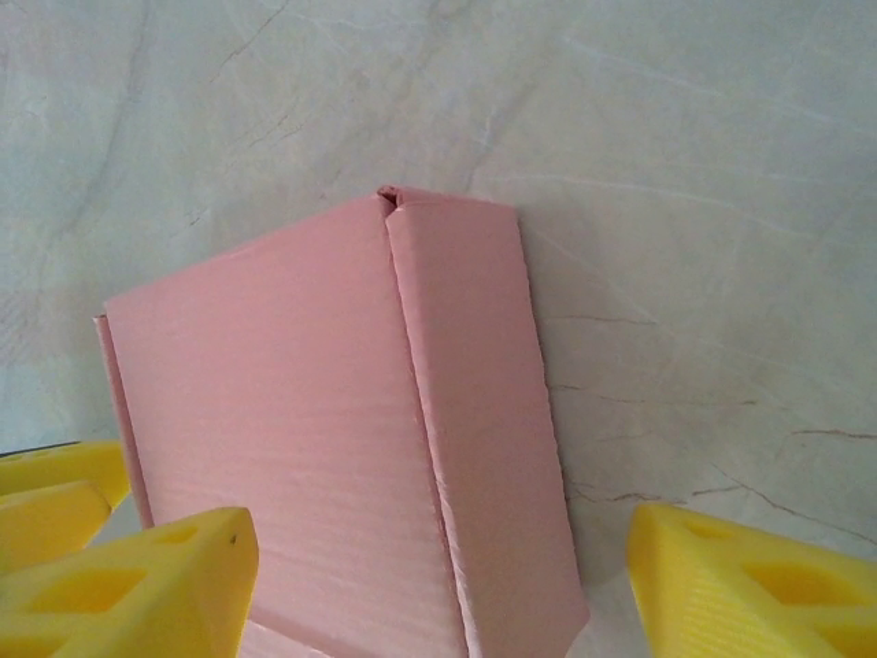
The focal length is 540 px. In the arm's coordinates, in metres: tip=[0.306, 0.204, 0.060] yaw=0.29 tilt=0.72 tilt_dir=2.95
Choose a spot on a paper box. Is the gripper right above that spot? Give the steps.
Paper box: pixel (336, 377)
Where the gripper would land: (482, 505)
Gap right in the image ≈ -0.032 m
Gap up in the image ≈ 0.022 m
Image right, in the arm's axes = (cos(yaw), sin(yaw)) = (cos(0.29), sin(0.29)) = (0.958, 0.286)
Image up, in the arm's axes = (-sin(yaw), cos(yaw)) = (-0.286, 0.958)
Move = gap right * image right + gap up * image up = -0.032 * (0.958, 0.286) + 0.022 * (-0.286, 0.958) = (-0.037, 0.012) m
Goal = tip + move = (0.306, 0.204) + (-0.037, 0.012) = (0.269, 0.216) m
Distance to move = sqrt((-0.037)^2 + 0.012^2) = 0.039 m
Lined up (within 0.02 m)? 0.039 >= 0.02, so no
